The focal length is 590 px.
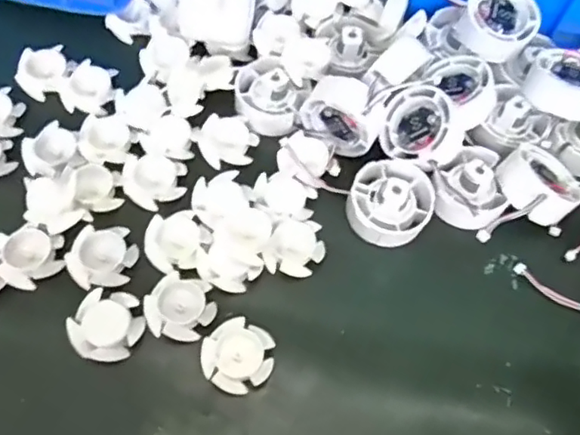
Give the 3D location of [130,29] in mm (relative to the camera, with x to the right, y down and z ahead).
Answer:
(-122, -143, 448)

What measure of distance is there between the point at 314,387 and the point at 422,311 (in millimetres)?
87

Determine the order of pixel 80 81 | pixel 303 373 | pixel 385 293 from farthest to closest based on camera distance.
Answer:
pixel 80 81
pixel 385 293
pixel 303 373

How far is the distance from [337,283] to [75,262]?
0.535 feet

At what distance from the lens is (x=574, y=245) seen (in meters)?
0.400

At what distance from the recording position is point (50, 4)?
17.55 inches

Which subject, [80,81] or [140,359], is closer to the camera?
[140,359]

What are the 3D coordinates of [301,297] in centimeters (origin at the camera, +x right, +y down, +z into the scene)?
(0.7, 5.1, 37.2)

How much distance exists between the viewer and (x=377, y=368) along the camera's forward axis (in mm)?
351

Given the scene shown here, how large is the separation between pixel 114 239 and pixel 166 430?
0.119m

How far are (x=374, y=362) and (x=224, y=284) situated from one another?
0.103 metres

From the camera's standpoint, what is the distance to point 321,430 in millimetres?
335

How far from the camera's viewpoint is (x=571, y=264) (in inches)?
15.62

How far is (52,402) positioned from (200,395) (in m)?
0.093

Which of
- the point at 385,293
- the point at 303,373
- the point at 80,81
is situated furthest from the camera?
the point at 80,81

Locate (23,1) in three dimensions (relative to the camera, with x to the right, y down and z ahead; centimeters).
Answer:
(-20.1, -16.3, 44.4)

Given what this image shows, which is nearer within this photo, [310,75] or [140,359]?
[140,359]

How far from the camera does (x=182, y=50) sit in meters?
0.431

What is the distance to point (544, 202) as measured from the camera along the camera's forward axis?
0.381 m

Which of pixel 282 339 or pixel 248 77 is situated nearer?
pixel 282 339

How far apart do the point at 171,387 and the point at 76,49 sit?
25.5 centimetres

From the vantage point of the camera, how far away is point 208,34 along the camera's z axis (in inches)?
17.09

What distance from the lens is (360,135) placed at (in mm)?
397
